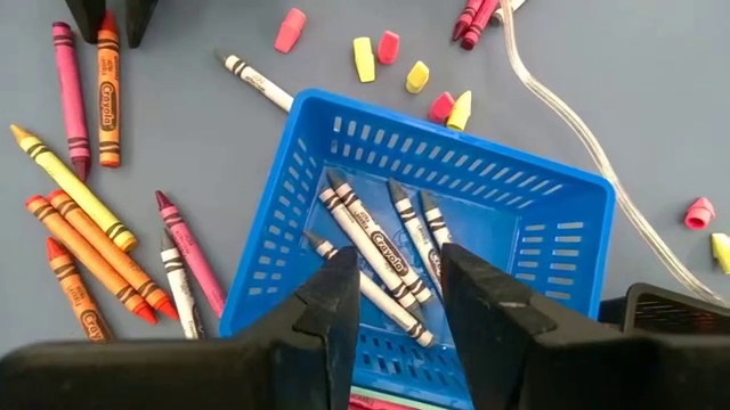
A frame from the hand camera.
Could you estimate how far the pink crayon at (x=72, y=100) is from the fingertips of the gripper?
20.7 cm

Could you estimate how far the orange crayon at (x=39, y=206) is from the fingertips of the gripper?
19.7 cm

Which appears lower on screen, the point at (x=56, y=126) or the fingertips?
the fingertips

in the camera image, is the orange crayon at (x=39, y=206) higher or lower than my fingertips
higher

